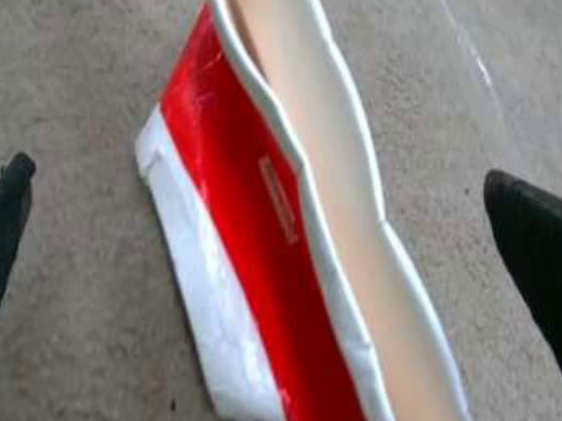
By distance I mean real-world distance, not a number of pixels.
Going straight from the spot at pixel (x=246, y=233) to the spot at pixel (x=178, y=217) covers 26 millimetres.
Relative to the camera, the spot at pixel (x=58, y=22) sits at a depth of 205 millimetres.
Between the spot at pixel (x=490, y=364) and the spot at pixel (x=246, y=233), the one that comes first in depth is the spot at pixel (x=246, y=233).
The distance from the camera to the spot at pixel (x=216, y=403) is 167 millimetres.
